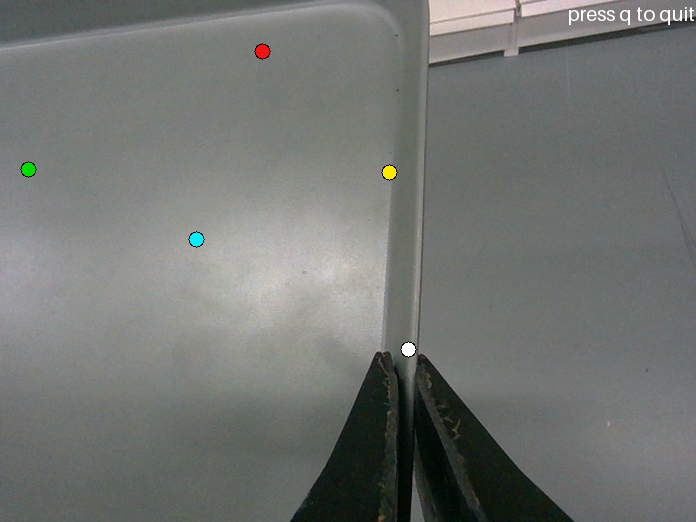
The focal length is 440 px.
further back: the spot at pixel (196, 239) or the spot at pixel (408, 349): the spot at pixel (196, 239)
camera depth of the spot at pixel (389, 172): 11.9 cm
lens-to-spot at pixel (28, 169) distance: 14.8 cm
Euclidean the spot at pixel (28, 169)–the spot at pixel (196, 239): 7.4 cm
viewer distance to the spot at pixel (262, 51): 14.3 cm
